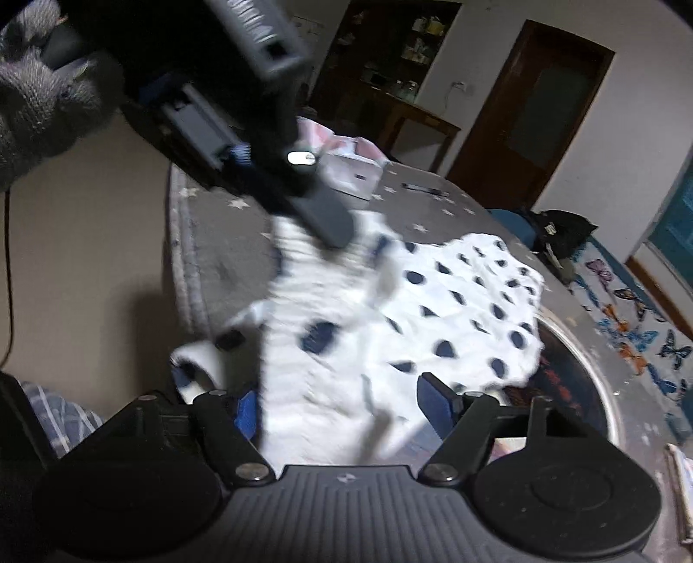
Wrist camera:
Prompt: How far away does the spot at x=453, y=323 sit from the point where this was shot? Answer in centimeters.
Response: 28.6cm

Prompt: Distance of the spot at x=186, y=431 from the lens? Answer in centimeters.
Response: 7.4cm

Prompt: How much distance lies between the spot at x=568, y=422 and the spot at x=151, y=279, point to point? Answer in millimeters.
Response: 1233mm

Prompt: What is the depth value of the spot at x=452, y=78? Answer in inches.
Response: 91.9in

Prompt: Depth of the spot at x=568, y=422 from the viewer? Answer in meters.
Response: 0.069m

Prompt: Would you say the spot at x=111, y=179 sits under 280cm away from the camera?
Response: Yes

